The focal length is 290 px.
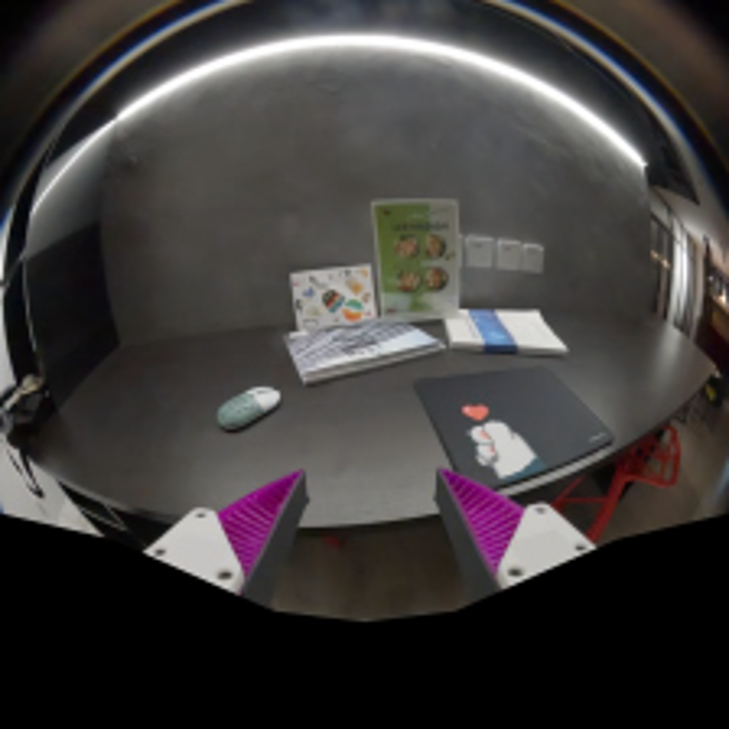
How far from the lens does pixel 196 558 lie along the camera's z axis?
0.06 metres

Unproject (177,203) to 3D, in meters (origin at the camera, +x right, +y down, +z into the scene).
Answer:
(-0.530, -0.452, 0.569)

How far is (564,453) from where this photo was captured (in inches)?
11.91

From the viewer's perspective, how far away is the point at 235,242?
65.4cm

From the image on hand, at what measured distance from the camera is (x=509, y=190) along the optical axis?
643 mm

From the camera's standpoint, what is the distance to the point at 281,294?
734 millimetres

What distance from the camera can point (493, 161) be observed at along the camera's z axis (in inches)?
23.59

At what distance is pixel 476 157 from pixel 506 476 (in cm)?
79.2

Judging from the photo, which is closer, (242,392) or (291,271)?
(242,392)

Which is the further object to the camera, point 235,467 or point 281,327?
point 281,327

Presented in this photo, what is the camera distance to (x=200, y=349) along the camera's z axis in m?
0.65

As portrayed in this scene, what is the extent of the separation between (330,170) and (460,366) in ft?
1.86

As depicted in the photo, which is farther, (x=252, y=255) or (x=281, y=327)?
(x=281, y=327)

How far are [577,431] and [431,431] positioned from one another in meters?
0.24

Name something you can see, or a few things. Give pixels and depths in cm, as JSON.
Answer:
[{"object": "small pale grey-green mouse", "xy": [248, 408], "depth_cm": 40.0}, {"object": "dark mouse mat", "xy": [512, 424], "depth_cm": 37.1}, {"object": "upright green leaflet", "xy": [414, 258], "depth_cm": 65.3}, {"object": "dark grey table", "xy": [343, 424], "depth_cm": 39.7}]

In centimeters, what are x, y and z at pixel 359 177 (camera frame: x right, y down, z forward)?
(-1.4, -47.4, 61.3)

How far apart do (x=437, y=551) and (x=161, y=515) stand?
3.918 ft

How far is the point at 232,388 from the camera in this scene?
0.48 m
